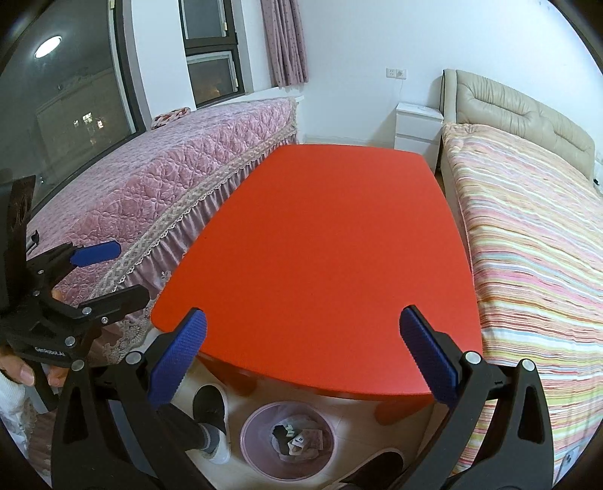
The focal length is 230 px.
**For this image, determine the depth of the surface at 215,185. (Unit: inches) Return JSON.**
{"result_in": 22.5}

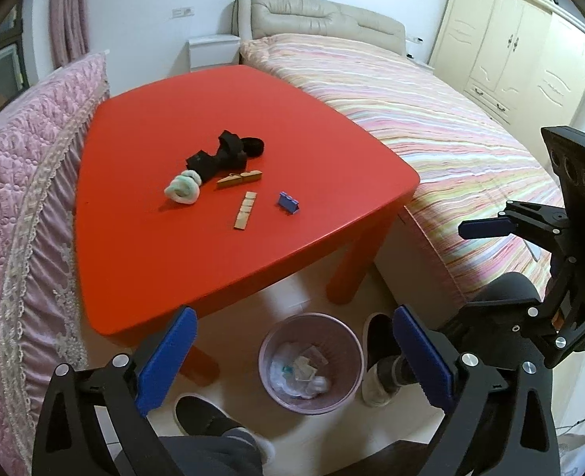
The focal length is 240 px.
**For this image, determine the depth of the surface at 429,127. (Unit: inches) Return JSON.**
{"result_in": 27.3}

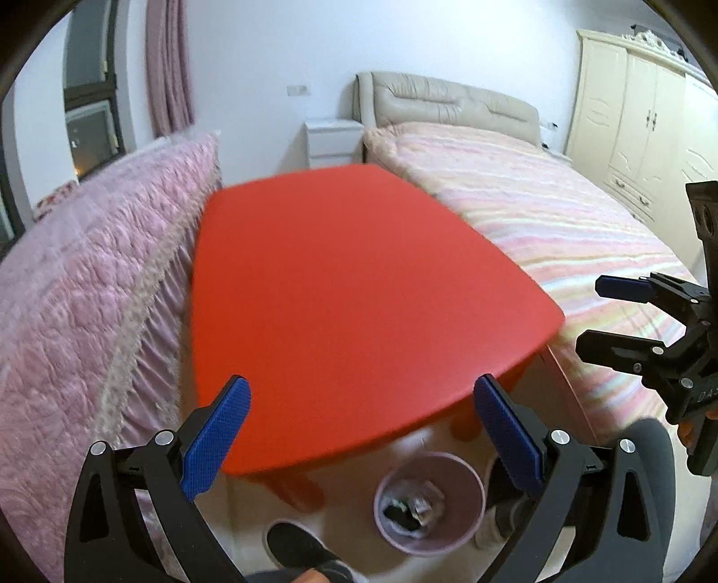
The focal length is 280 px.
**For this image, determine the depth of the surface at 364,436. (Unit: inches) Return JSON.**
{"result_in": 9.4}

